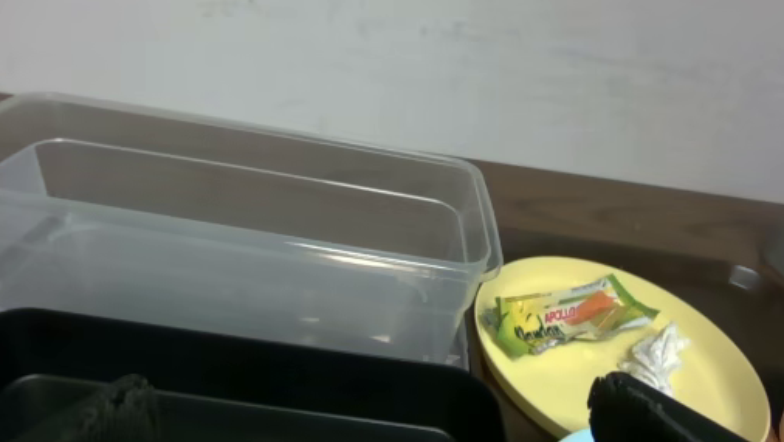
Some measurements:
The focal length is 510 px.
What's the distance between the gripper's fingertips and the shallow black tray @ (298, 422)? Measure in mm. 198 mm away.
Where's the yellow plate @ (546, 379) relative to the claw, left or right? Hmm, right.
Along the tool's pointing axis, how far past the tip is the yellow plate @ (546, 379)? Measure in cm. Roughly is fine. It's 18 cm.
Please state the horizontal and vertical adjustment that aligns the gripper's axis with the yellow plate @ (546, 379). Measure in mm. It's 113 mm to the right and 162 mm down in the gripper's frame.
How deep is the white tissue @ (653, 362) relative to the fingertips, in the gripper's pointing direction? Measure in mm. About 192 mm along the axis.
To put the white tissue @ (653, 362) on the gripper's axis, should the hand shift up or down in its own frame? In the gripper's frame, pointing straight at the white tissue @ (653, 362) requires the gripper to move down.
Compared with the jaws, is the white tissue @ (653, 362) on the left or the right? Right, that's it.
